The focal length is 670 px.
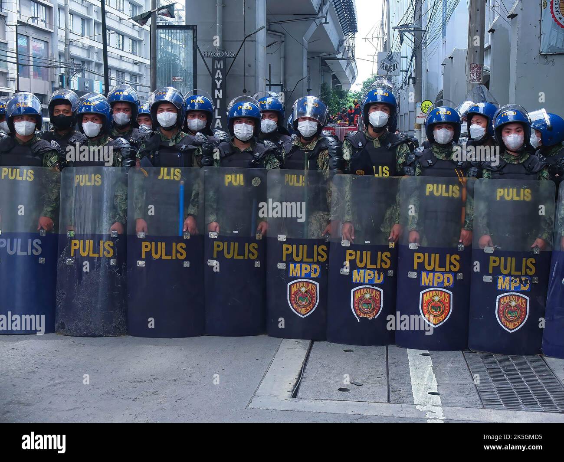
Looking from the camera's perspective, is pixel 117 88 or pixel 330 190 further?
pixel 117 88

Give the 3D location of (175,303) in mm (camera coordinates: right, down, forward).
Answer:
(-1075, 727, 6734)

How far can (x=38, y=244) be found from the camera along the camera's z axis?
6930mm

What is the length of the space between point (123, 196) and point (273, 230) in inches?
62.2

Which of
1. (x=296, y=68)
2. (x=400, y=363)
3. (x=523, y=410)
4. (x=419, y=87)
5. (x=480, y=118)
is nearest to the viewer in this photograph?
(x=523, y=410)

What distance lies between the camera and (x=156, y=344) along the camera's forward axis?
660 cm

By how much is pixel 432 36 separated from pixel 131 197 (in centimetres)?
3630

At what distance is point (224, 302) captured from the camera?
22.4ft

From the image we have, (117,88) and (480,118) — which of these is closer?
(480,118)

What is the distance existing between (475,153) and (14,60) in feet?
159

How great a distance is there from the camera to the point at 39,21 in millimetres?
51844

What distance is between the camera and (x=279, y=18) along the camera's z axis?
3862 centimetres

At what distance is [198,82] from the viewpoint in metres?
23.7

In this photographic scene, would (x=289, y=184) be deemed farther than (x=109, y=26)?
No

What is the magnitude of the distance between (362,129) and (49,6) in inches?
2113

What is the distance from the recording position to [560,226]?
6125mm

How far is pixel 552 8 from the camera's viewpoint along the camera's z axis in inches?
516

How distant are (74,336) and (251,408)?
8.81 ft

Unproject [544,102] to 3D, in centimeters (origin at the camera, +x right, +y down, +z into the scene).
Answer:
(524, -256, 1331)

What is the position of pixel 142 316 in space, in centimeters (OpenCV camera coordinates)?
(-141, 87, 676)

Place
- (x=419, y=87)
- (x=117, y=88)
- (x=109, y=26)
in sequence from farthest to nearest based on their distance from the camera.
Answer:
(x=109, y=26) > (x=419, y=87) > (x=117, y=88)

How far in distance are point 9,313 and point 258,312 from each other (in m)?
2.56

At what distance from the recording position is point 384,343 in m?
6.60
